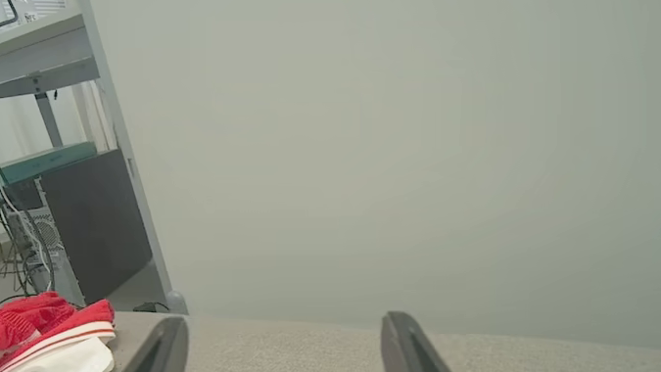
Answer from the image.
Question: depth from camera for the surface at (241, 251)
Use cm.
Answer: 81 cm

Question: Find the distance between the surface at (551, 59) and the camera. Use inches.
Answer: 23 in

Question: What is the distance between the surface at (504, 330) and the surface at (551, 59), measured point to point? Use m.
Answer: 0.34 m

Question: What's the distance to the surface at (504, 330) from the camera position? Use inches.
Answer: 26 in

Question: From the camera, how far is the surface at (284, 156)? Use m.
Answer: 0.74 m

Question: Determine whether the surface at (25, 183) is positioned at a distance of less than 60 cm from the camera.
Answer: No

